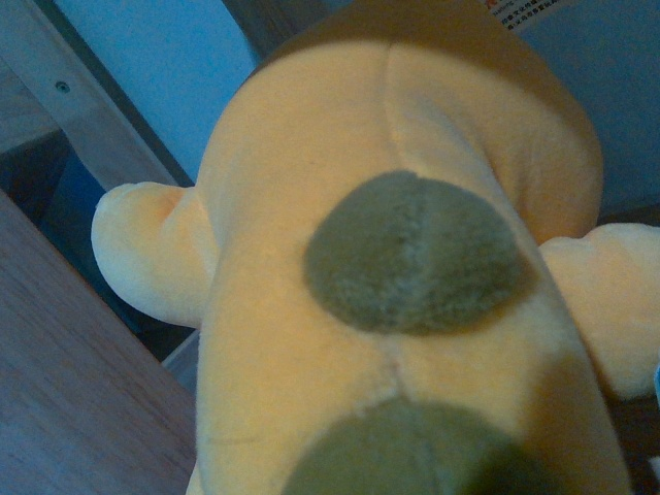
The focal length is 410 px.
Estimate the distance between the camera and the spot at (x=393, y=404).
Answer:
2.4 inches
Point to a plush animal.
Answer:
(x=340, y=268)
